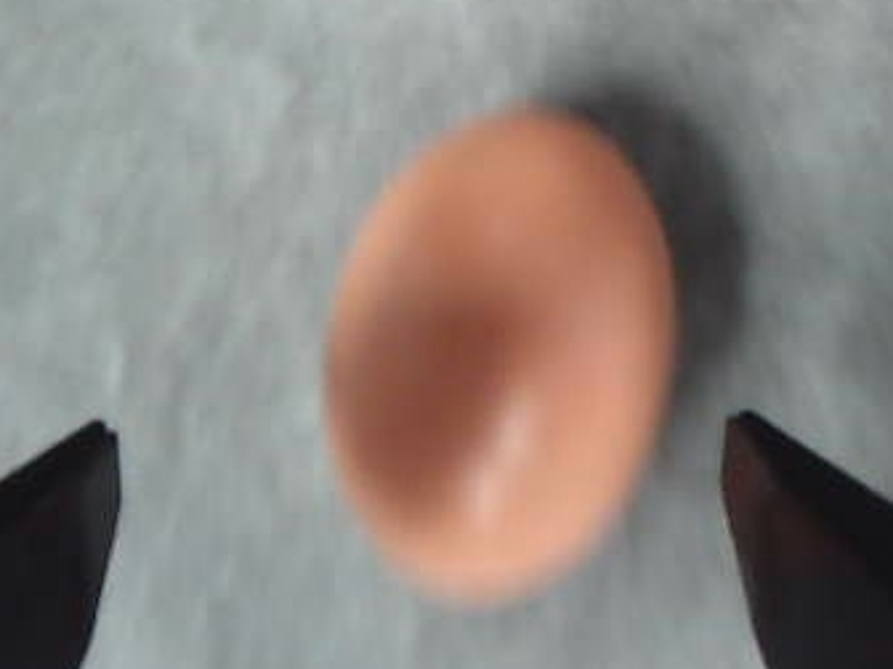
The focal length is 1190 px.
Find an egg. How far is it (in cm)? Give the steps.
Position in the image: (500, 330)
Endpoints: (328, 329), (669, 383)
Apparent size = √((669 − 328)² + (383 − 329)²) = 345 px
Actual size ≈ 4.3 cm
Depth = focal length × actual size ÷ apparent size = 1190 × 4.3 ÷ 345 = 14.8 cm
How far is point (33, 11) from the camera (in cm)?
20.5
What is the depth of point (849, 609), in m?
0.093
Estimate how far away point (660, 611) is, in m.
0.160
